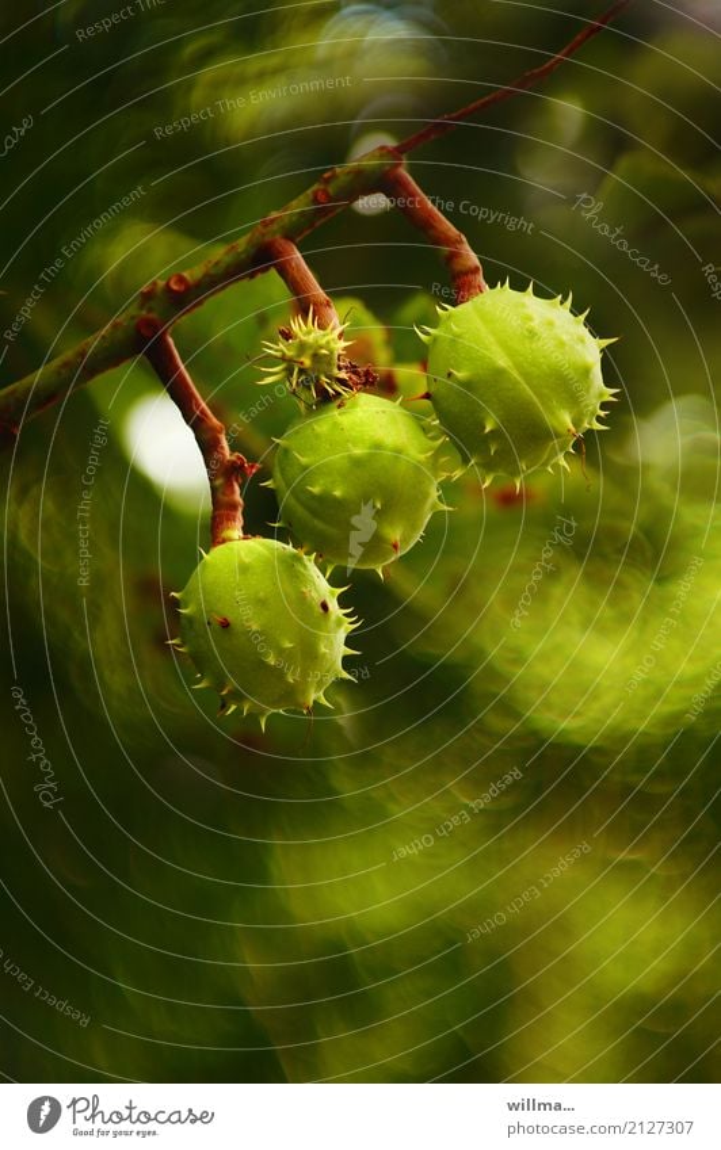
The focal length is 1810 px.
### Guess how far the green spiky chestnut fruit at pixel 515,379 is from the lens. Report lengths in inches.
About 17.6 in

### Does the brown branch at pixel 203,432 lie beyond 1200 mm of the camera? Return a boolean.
False

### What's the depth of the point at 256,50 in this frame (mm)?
About 644 mm

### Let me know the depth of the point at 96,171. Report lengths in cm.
About 63.9 cm

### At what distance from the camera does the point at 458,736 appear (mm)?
About 674 mm

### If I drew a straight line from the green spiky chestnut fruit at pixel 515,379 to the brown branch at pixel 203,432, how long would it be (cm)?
About 9.2 cm

